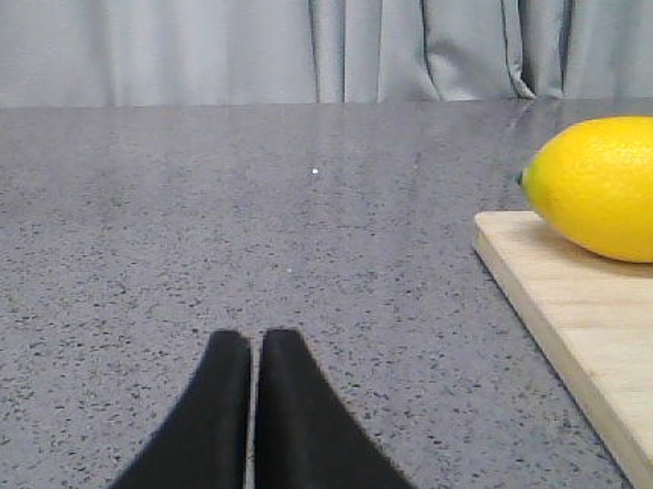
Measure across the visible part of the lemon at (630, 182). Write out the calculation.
Real size: about 6.3 cm
Edge pixels: (630, 117), (630, 260)
Size in pixels = 260 - 117 = 143 px
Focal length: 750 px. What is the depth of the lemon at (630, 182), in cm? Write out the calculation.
Depth = focal length * real size / size in pixels = 750 * 6.3 / 143 = 33.0 cm
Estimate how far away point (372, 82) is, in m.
0.71
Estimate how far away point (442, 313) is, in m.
0.34
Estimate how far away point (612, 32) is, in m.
0.71
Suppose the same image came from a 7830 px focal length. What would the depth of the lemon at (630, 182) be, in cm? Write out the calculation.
Depth = focal length * real size / size in pixels = 7830 * 6.3 / 143 = 345.0 cm
